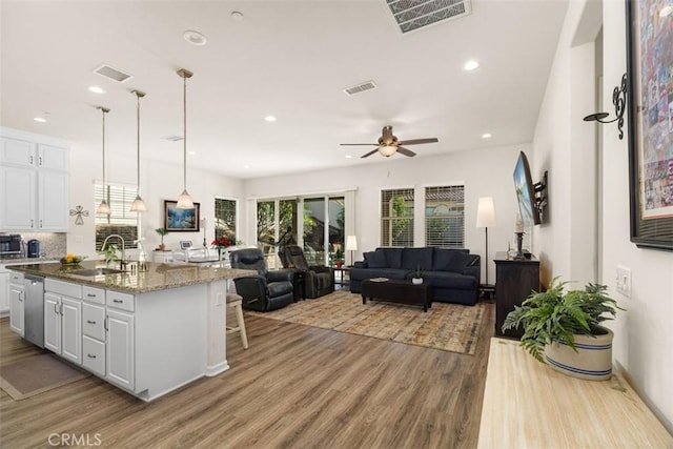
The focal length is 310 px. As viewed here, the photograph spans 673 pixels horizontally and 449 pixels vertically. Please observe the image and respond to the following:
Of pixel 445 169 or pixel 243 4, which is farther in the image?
pixel 445 169

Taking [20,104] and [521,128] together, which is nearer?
[20,104]

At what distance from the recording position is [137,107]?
4133 millimetres

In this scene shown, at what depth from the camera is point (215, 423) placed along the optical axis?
7.00 feet

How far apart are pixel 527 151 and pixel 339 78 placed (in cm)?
451

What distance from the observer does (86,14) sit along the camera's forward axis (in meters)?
2.38

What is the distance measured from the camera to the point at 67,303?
9.53ft

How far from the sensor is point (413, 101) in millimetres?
3967

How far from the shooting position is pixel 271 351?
11.1 ft

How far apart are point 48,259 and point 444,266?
726 cm

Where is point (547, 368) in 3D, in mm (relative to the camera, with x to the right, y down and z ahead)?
(870, 595, 1261)

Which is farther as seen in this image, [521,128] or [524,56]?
[521,128]

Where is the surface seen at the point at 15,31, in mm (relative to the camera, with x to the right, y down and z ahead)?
(-2698, -1625, 2564)

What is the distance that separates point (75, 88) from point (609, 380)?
5222 mm

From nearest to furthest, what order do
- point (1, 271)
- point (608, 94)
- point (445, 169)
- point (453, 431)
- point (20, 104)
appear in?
point (608, 94) < point (453, 431) < point (20, 104) < point (1, 271) < point (445, 169)

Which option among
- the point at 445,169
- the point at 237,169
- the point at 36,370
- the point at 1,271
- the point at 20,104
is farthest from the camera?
the point at 237,169

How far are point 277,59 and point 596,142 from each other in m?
2.77

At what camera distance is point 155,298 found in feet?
8.00

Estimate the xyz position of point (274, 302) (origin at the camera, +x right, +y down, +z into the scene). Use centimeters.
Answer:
(-102, 129, 508)

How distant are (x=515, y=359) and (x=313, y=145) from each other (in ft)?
17.2

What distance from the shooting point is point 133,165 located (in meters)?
6.84

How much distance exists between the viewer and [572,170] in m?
2.25

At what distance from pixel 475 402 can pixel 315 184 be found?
6874mm
